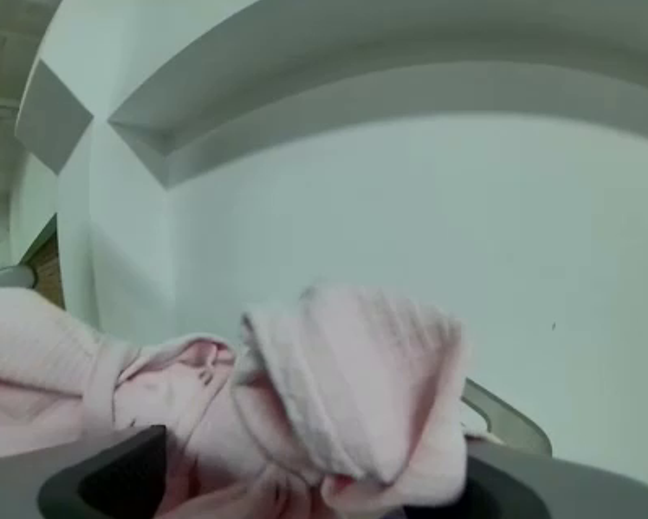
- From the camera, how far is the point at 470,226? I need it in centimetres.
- about 30.2 cm
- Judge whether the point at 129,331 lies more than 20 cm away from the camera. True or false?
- true
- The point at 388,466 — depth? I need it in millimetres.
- about 56 mm
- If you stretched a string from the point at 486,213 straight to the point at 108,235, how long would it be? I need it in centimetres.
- about 65.4 cm
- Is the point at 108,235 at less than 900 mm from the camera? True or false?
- true
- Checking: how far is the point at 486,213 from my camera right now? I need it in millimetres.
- about 294 mm
